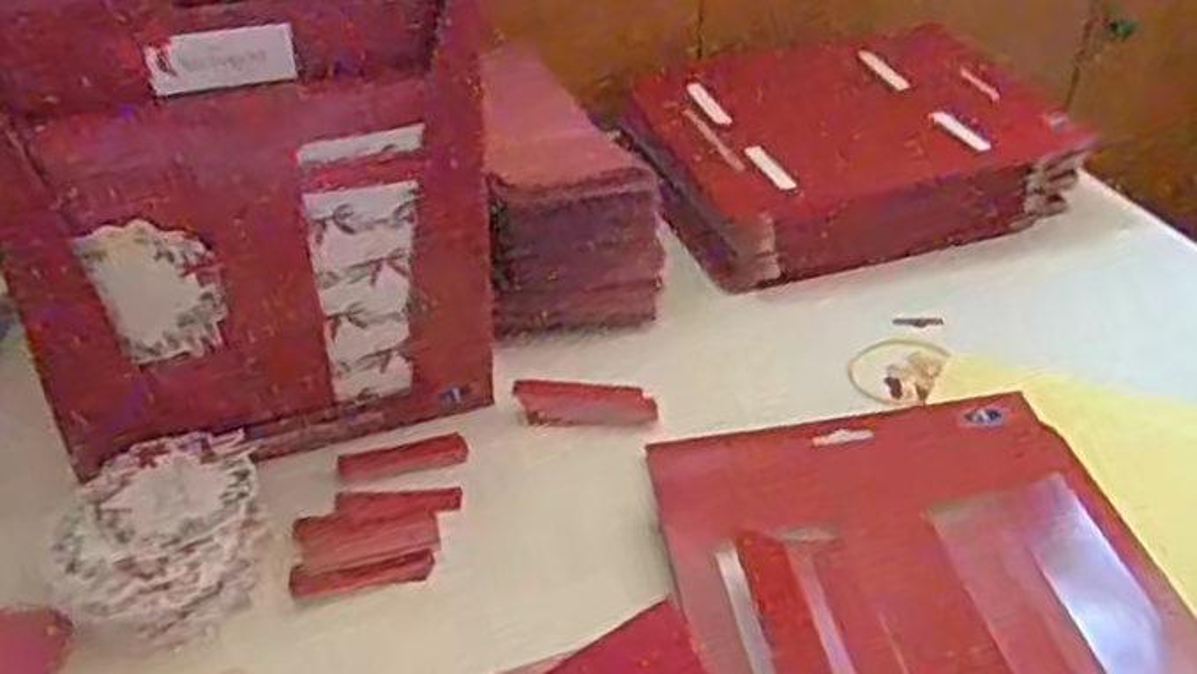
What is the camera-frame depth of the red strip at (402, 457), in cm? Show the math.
Opposite edges: (337, 472), (467, 445)
Real size across the line of sight ≈ 6.5 cm
Size in pixels = sqrt((467 - 337)^2 + (472 - 445)^2) = 133 px
Focal length ≈ 1120 px
Depth = focal length * real size / size in pixels = 1120 * 6.5 / 133 = 54.7 cm
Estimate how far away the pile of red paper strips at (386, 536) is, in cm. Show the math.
Opposite edges: (292, 534), (461, 506)
Real size across the line of sight ≈ 7.8 cm
Size in pixels = sqrt((461 - 292)^2 + (534 - 506)^2) = 171 px
Depth = focal length * real size / size in pixels = 1120 * 7.8 / 171 = 51.1 cm
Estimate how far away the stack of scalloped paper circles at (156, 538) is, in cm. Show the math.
Opposite edges: (52, 538), (265, 538)
Real size across the line of sight ≈ 9.1 cm
Size in pixels = 265 - 52 = 213 px
Depth = focal length * real size / size in pixels = 1120 * 9.1 / 213 = 47.8 cm
